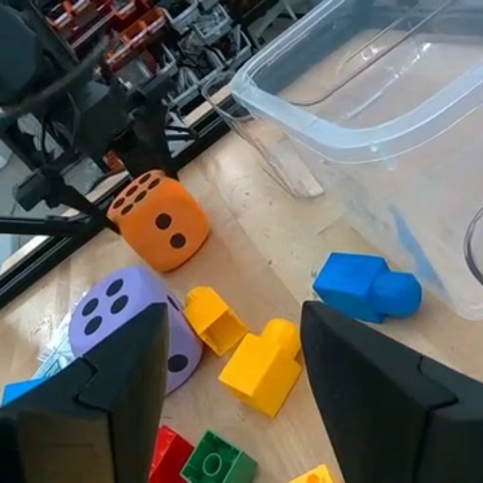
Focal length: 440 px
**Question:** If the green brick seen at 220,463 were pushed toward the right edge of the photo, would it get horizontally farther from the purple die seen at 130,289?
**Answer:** yes

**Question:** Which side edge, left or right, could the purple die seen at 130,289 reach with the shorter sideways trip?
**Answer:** left

